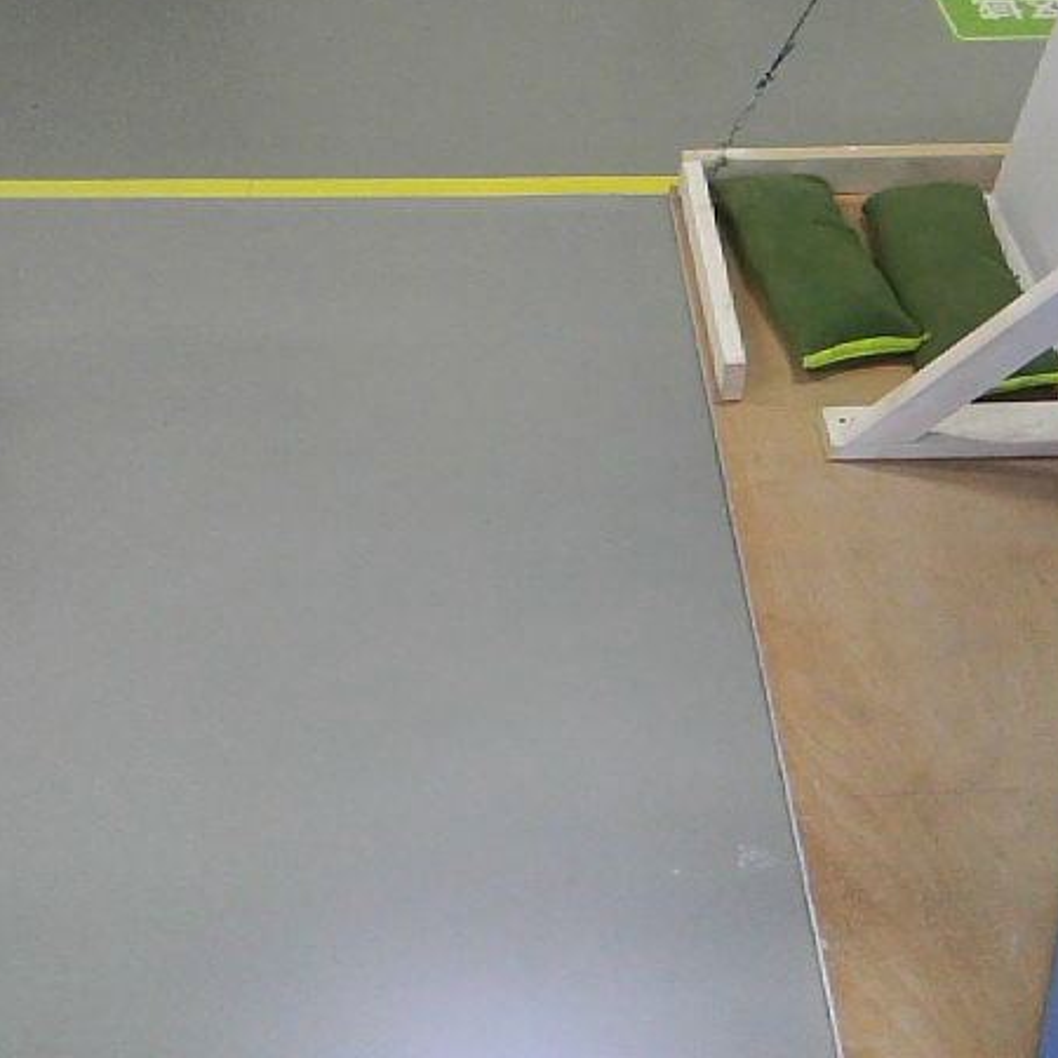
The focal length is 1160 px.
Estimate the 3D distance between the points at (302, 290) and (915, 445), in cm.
102.2
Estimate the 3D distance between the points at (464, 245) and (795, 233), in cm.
56.4
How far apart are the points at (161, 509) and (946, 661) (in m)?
1.094
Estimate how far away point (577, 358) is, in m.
1.839
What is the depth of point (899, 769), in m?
1.375
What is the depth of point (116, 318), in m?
1.980
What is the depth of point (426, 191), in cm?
213.6
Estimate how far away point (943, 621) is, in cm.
151.8
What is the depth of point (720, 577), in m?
1.560
